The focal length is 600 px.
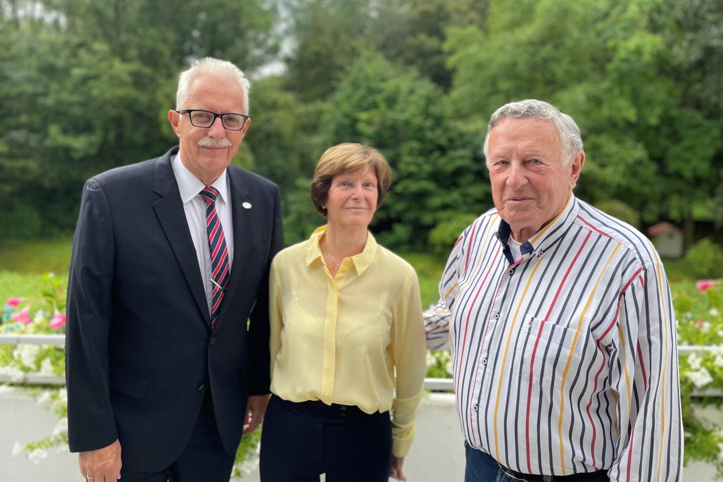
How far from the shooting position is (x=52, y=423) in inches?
99.3

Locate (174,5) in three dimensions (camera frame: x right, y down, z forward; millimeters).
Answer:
(-5904, -7400, 19047)

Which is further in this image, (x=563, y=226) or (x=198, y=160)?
(x=198, y=160)

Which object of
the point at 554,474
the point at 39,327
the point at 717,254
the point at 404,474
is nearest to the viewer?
the point at 554,474

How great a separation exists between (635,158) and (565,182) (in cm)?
1490

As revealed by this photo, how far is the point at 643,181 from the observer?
16500mm

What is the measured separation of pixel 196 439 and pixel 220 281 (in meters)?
0.54

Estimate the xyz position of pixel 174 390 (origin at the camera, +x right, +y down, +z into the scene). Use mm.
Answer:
(-589, 470, 1900)

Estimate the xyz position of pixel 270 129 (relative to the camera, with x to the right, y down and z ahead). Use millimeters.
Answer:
(-2741, -3364, 18266)

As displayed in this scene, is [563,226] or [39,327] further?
[39,327]

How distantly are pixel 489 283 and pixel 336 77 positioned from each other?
21051 mm

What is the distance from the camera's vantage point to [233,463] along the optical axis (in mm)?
2121

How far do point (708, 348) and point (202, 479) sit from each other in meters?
2.01

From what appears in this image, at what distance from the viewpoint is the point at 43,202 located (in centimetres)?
2011

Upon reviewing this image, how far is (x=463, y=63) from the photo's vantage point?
16484 mm

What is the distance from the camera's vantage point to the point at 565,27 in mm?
14906

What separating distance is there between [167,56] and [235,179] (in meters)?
18.1

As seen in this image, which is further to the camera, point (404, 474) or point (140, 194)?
point (404, 474)

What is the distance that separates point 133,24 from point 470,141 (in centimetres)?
1123

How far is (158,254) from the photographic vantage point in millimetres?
1819

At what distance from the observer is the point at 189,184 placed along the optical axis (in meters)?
1.94

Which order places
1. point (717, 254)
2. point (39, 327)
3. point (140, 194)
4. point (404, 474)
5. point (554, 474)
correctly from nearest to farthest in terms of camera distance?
point (554, 474) < point (140, 194) < point (404, 474) < point (39, 327) < point (717, 254)

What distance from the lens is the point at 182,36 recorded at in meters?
19.5
